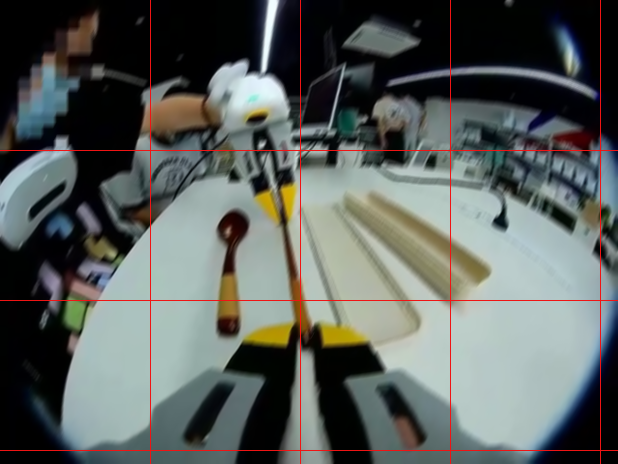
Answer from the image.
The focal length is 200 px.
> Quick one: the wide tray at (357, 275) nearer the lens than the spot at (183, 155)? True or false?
True.
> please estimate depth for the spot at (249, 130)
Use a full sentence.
The camera sees the spot at (249, 130) at a depth of 8.6 inches.
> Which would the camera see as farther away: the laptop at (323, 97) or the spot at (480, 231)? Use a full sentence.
Ranking the laptop at (323, 97) and the spot at (480, 231) by depth, the farther comes out as the laptop at (323, 97).
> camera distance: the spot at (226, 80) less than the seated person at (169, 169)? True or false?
True.
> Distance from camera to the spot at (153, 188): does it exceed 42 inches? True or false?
False.
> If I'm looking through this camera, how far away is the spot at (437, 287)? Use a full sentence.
The camera sees the spot at (437, 287) at a depth of 5.6 inches.
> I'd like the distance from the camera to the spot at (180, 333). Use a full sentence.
Relative to the camera, the spot at (180, 333) sits at a depth of 4.3 inches.
